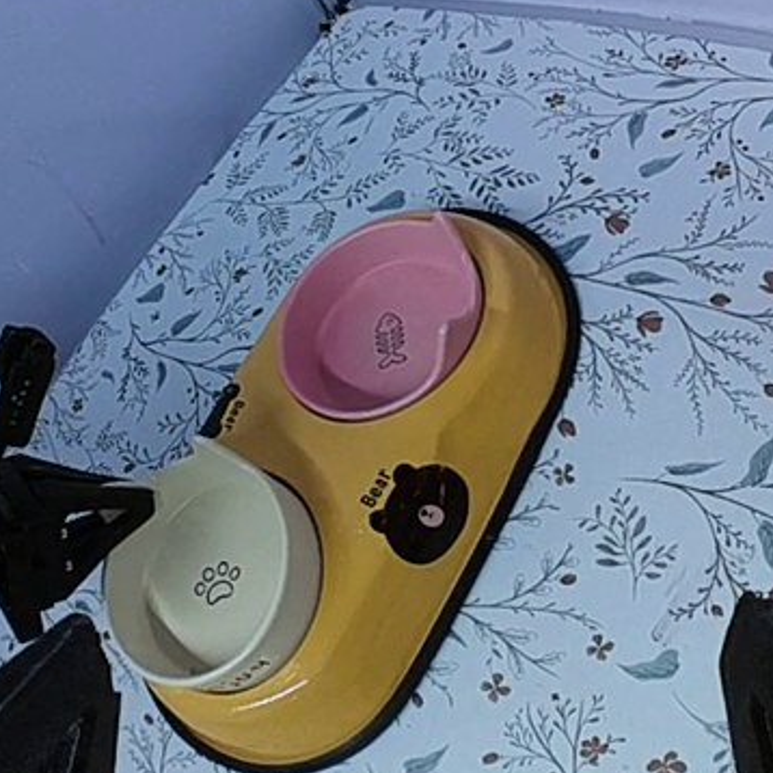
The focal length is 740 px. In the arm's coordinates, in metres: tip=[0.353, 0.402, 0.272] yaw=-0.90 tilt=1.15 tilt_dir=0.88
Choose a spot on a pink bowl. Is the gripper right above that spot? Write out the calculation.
Pink bowl: at (381, 318)
Spot straight below the gripper: (661, 716)
Gap right in the picture ≈ -0.126 m
Gap up in the picture ≈ 0.242 m
Picture right, in the arm's axes = (cos(yaw), sin(yaw)) = (cos(-0.90), sin(-0.90)) = (0.622, -0.783)
Picture up, in the arm's axes = (-sin(yaw), cos(yaw)) = (0.783, 0.622)
Move = gap right × picture right + gap up × picture up = -0.126 × (0.622, -0.783) + 0.242 × (0.783, 0.622) = (0.111, 0.249) m
New position = tip + move = (0.353, 0.402) + (0.111, 0.249) = (0.464, 0.651) m
Length of the move = √(0.111² + 0.249²) = 0.273 m
Lined up (within 0.02 m)? 0.273 ≥ 0.02, so no
